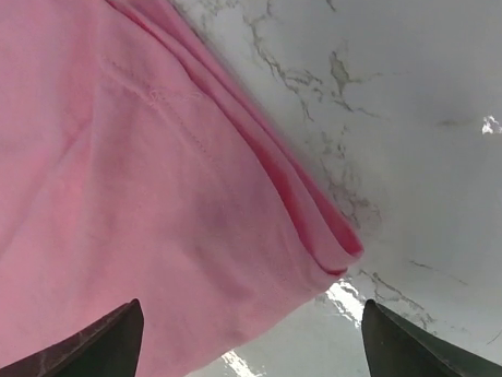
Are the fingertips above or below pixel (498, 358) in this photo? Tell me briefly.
The fingertips appear above pixel (498, 358) in the photo.
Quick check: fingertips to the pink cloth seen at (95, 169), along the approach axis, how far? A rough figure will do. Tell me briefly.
7 centimetres.
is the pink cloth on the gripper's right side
no
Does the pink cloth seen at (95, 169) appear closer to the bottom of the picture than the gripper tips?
No.
